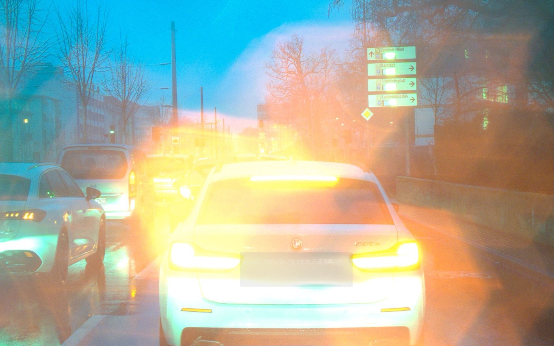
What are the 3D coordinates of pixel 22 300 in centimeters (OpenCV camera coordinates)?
(-268, 139, 1052)

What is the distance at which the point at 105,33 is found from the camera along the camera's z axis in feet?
112

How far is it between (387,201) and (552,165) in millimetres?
13624

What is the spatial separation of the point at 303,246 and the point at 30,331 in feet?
17.7

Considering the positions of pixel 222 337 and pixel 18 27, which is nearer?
pixel 222 337

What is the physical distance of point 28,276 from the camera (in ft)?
35.1

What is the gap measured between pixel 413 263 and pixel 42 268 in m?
5.43

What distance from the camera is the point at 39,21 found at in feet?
80.4

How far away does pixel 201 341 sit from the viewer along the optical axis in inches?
239

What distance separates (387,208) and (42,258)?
5.39m

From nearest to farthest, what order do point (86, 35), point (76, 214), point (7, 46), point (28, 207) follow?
1. point (28, 207)
2. point (76, 214)
3. point (7, 46)
4. point (86, 35)

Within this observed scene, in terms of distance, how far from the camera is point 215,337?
607 cm

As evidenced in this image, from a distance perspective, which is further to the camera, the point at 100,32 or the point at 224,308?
the point at 100,32

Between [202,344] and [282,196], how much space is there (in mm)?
1036

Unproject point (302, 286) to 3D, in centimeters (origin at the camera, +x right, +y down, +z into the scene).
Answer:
(17, 72, 611)

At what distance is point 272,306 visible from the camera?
6.12 m

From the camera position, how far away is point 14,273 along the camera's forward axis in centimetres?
1058

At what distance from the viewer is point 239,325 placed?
6.05 m

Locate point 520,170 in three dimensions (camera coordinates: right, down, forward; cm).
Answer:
(588, 2, 2372)

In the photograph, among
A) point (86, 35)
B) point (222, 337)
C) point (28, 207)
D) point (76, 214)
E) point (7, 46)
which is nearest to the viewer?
point (222, 337)

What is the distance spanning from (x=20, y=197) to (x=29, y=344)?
5.12 ft

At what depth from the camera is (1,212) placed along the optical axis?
1053 cm

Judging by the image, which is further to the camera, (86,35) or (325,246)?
(86,35)
